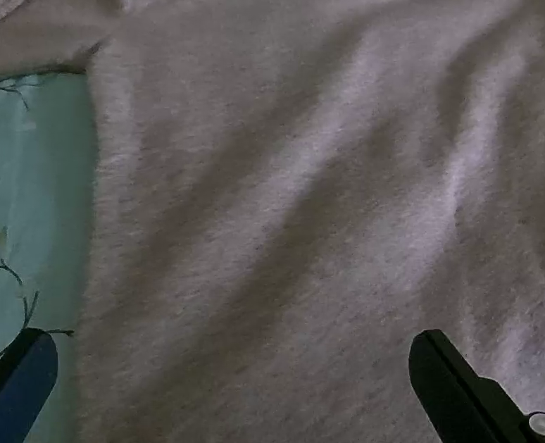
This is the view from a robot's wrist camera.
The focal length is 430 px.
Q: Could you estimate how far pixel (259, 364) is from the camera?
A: about 19.7cm
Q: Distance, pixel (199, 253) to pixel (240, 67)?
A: about 13.2cm
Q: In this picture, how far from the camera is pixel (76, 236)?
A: about 23.5cm
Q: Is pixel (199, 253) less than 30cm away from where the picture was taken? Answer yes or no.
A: yes
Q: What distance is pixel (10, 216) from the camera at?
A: about 24.3cm
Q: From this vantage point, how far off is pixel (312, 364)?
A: about 19.7cm
